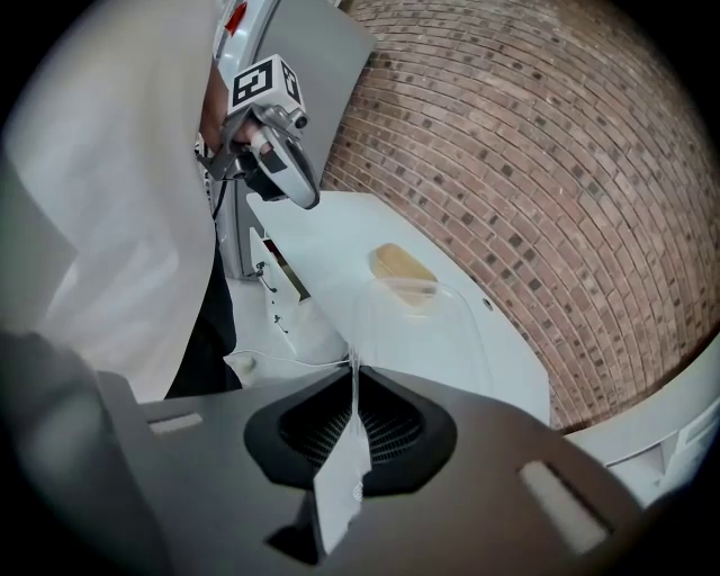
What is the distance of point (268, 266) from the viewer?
51.1 centimetres

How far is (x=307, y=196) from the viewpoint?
7.32 inches

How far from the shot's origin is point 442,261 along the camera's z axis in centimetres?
61.5

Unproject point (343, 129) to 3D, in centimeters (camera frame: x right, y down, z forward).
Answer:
(-8.9, -85.3, 74.1)

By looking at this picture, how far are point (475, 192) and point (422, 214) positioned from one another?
0.234m

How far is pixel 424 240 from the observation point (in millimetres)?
675

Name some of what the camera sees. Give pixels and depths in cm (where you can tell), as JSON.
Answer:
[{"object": "clear plastic lid", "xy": [422, 325]}, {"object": "shallow tan container", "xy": [404, 267], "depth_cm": 43.5}]

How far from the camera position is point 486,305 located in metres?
0.549

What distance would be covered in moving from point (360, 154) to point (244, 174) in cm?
79.1

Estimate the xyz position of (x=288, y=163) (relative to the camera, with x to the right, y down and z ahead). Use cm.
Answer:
(-7.9, -13.4, 15.7)

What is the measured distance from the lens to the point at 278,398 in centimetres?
6.8

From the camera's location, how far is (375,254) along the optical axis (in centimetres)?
38.8

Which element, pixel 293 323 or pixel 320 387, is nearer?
pixel 320 387

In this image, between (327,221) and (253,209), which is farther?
(327,221)

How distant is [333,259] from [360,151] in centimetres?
72.4

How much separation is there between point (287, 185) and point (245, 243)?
0.868m

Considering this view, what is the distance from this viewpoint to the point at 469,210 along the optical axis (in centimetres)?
55.6

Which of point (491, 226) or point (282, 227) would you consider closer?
point (282, 227)
